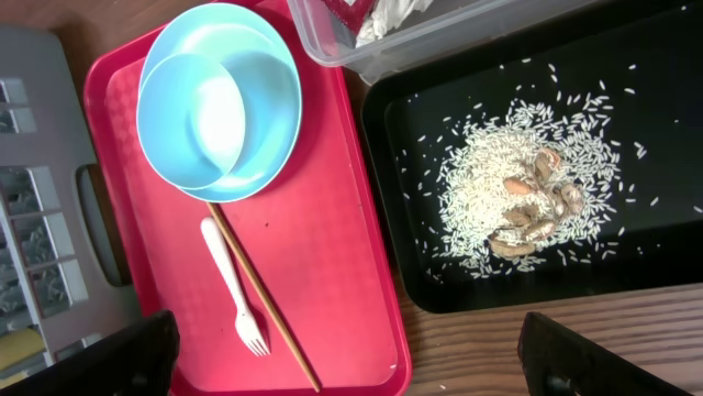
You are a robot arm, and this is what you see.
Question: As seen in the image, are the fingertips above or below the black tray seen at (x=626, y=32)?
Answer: below

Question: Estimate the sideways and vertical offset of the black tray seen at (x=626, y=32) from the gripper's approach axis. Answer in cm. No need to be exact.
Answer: right: 19 cm, up: 7 cm

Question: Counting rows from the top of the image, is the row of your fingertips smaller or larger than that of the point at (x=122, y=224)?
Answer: larger

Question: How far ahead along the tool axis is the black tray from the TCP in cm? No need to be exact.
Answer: 20 cm

